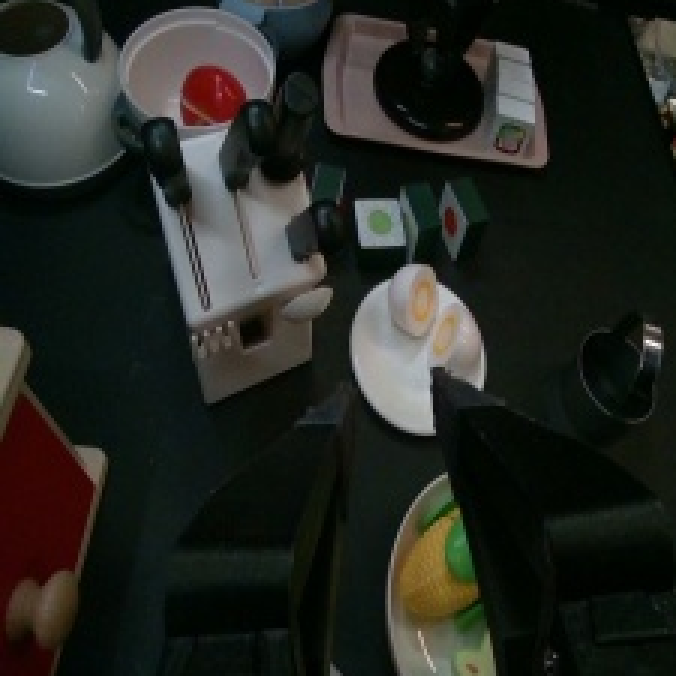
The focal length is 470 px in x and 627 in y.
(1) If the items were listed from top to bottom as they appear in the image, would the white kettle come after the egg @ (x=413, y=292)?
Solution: No.
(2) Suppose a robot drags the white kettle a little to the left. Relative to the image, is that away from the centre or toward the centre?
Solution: Away from the centre.
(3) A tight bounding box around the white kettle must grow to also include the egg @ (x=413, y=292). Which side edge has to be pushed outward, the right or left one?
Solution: Right.
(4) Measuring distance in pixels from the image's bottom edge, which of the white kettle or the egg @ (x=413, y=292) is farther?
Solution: The white kettle.
